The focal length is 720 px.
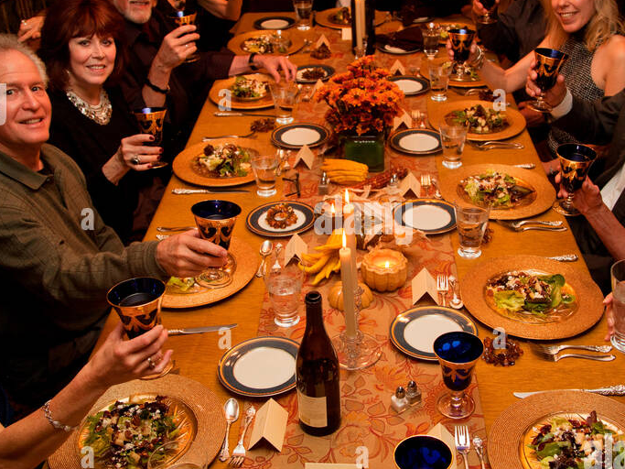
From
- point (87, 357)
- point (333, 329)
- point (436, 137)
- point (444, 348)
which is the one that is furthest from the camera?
point (436, 137)

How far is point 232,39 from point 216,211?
8.38ft

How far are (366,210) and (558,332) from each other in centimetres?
74

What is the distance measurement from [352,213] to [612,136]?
1.80 meters

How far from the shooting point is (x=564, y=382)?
164cm

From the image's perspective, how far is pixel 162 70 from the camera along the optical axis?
3289 millimetres

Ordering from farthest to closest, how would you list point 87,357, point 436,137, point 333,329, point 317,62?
point 317,62 → point 436,137 → point 87,357 → point 333,329

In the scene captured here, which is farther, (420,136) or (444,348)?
(420,136)

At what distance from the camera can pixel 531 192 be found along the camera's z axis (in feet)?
7.99

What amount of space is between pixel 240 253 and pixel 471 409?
0.90 metres

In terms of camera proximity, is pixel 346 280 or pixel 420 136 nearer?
pixel 346 280

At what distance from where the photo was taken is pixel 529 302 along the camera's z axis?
186 cm

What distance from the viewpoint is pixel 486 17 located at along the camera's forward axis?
12.4 ft

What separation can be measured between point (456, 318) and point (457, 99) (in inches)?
67.7

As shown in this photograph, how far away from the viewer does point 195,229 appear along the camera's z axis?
213 cm

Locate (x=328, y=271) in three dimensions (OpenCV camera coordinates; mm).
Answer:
(46, 106, 2033)

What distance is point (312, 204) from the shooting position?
2.47m

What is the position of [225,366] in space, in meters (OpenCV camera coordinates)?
(-0.21, 0.32, 1.72)

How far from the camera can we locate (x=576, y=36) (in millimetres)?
3333

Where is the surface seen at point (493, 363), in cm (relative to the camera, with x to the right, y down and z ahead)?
(44, 31, 171)

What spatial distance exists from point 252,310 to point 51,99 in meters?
1.42

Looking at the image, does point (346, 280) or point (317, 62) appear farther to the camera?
point (317, 62)

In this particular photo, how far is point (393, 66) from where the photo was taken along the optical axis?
12.0 ft
